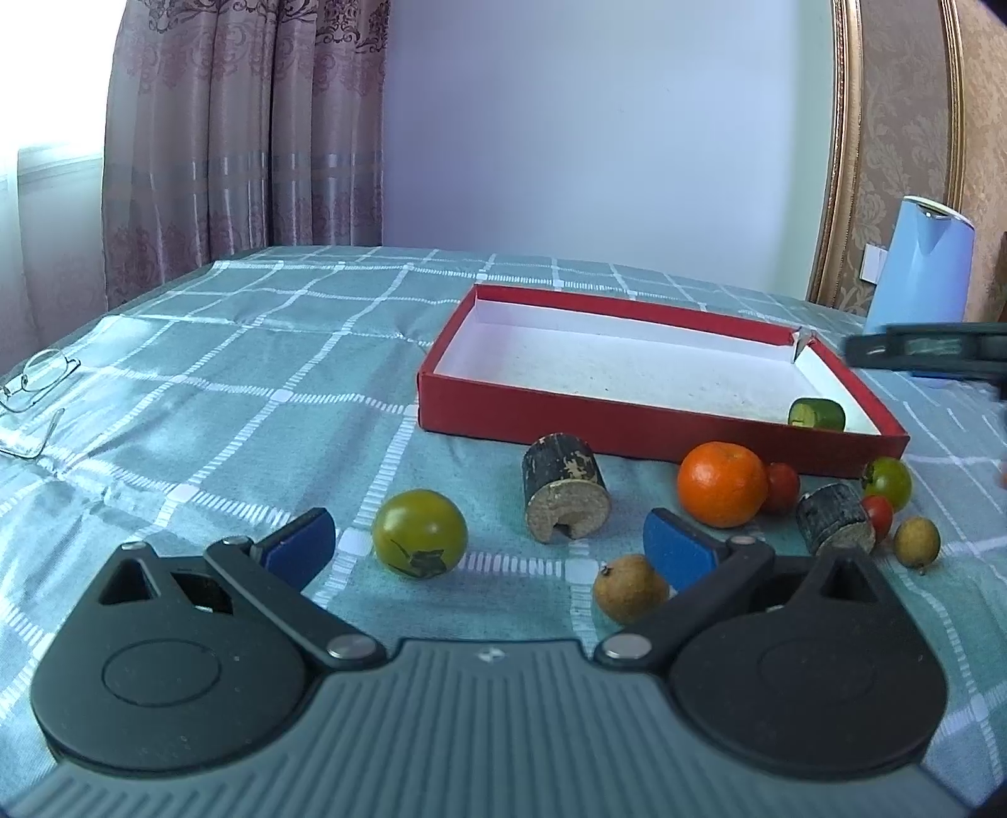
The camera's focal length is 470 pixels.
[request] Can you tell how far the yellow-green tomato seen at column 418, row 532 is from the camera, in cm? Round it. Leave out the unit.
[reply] 15
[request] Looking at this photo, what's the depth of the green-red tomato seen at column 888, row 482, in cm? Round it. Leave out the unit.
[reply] 19
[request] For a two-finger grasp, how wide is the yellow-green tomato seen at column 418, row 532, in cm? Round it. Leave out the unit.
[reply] 3
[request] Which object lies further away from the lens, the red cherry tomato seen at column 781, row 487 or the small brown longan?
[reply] red cherry tomato
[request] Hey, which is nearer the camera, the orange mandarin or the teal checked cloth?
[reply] orange mandarin
